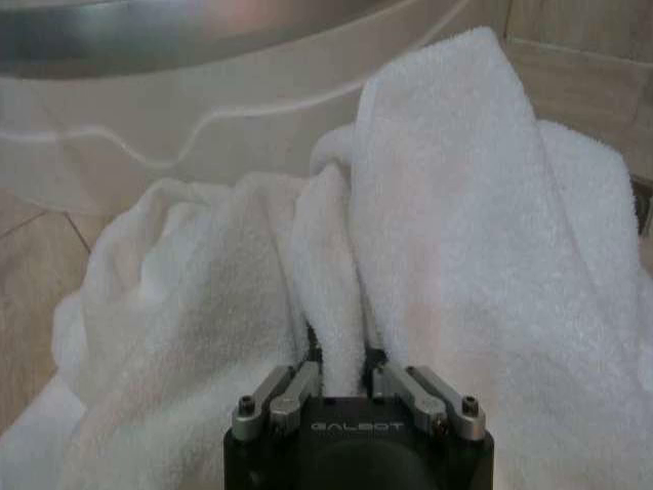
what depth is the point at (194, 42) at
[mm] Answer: About 386 mm.
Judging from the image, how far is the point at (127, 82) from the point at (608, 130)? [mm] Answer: 668 mm
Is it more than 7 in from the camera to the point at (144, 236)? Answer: yes
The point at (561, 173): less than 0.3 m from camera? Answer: yes
